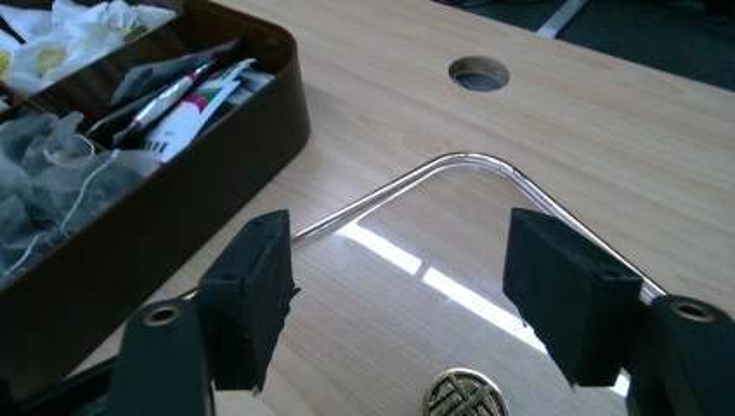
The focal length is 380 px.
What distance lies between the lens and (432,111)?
285 millimetres

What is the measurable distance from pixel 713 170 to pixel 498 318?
0.186 m

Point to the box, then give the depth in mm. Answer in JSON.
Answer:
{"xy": [191, 191], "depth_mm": 193}

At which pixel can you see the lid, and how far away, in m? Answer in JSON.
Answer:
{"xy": [451, 226], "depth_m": 0.224}

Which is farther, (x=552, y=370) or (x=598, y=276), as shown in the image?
(x=552, y=370)

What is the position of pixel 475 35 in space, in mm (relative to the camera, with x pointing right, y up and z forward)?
(100, 159, 346)

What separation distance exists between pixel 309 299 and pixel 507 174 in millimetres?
149

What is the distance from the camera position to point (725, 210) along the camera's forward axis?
0.226 m

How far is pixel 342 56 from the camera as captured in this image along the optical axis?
1.090 ft

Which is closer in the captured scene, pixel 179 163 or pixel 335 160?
pixel 179 163

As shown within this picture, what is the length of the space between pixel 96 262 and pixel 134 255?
1.7cm

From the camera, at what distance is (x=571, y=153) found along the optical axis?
256mm

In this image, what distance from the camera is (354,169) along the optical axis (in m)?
0.253

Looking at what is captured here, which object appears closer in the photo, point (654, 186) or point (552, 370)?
point (552, 370)

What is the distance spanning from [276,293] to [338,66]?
0.908ft

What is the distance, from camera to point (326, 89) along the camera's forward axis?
30.4cm

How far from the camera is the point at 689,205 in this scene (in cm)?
22.9

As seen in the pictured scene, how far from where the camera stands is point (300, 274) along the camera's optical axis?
0.208 meters

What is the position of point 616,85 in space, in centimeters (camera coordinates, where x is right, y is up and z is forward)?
(19.8, 9.7, 29.7)
